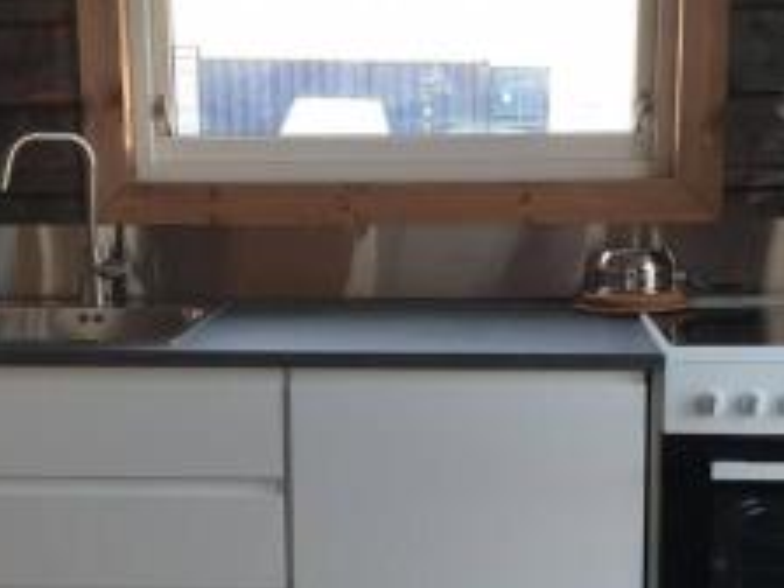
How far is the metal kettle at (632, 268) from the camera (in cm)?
254.3
